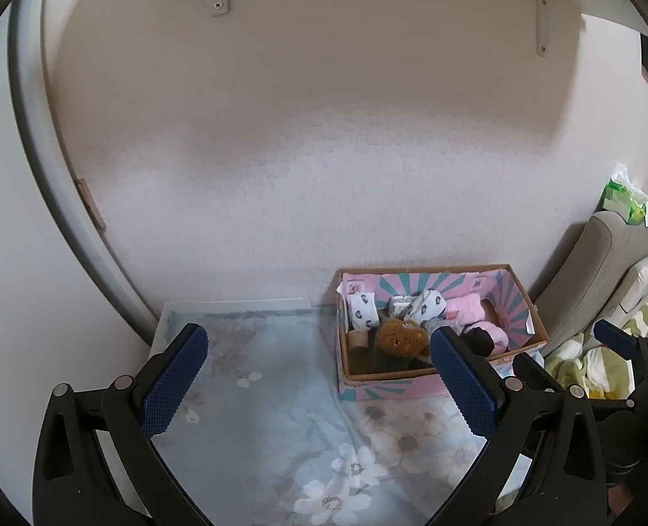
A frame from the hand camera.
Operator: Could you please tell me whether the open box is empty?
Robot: No, it isn't
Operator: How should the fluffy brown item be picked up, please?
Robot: Pinch it gently from above
Operator: please estimate depth for the point at (386,235)
(Unit: centimeters) Leave out the unit.
Robot: 37.7
Operator: Estimate the camera's range to the cloth at (251,401). (Unit: centimeters) Leave out the unit.
Robot: 37.8
Operator: Can you tell how far the point at (476,450) is from the camera? (Unit: centimeters) Leave out the unit.
Robot: 28.3
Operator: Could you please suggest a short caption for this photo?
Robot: Gripper above a box of soft items
